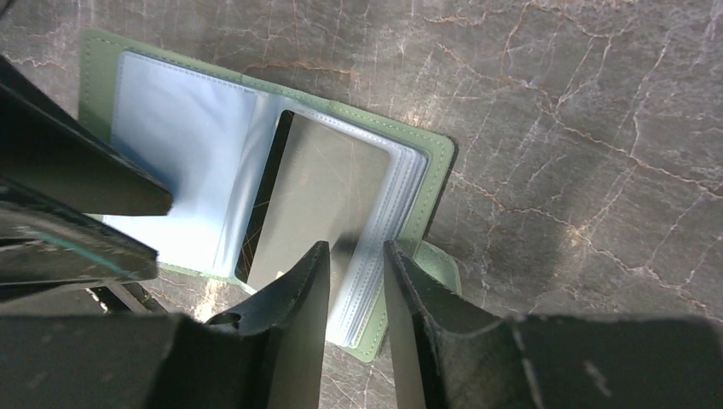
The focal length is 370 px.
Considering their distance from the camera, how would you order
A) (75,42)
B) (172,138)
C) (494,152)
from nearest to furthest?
(494,152), (172,138), (75,42)

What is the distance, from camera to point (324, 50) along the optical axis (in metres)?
0.162

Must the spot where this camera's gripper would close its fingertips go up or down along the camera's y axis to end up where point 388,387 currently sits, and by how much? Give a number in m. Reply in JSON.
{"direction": "down", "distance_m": 0.064}

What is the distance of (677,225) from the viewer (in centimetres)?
11.6

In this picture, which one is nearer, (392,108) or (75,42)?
(392,108)

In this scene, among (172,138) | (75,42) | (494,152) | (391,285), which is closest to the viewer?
(391,285)

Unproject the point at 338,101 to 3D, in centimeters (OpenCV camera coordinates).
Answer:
(-0.9, -4.5, 16.0)

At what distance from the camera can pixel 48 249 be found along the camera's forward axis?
11.8 cm

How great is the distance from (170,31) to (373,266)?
6.62 inches

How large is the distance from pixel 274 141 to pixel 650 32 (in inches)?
5.50

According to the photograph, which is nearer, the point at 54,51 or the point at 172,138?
the point at 172,138

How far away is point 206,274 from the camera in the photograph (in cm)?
18.4

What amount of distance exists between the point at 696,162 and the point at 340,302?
0.136 m

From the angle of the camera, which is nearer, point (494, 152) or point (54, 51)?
point (494, 152)

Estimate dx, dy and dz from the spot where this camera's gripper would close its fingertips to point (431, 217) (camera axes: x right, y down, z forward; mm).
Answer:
(30, -12, -1)

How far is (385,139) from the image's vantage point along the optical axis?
150mm

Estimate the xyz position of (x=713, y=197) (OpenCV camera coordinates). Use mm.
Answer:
(108, -3, 112)

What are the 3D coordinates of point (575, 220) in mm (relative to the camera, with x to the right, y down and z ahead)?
(75, 5, 128)

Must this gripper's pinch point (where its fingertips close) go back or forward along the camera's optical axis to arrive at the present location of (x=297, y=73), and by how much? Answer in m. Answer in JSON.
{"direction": "forward", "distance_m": 0.019}

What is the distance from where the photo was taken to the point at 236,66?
182mm

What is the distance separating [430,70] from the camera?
143 millimetres

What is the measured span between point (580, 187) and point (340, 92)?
10.1 cm

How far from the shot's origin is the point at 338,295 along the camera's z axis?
162 mm

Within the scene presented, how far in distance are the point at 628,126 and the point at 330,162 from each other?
0.108 metres

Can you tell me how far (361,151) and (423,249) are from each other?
48 mm

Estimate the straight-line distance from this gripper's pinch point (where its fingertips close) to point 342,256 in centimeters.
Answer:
1.4

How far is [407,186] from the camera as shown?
0.148 meters
